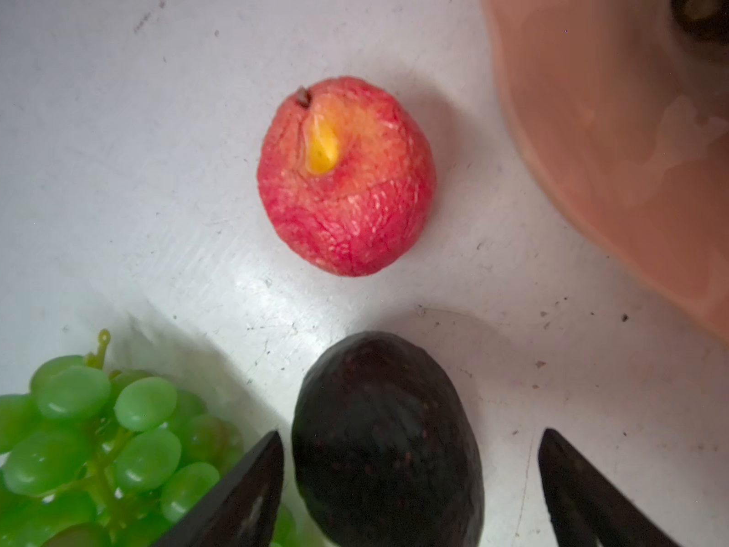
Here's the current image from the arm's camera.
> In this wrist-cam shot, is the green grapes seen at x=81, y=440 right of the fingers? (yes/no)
no
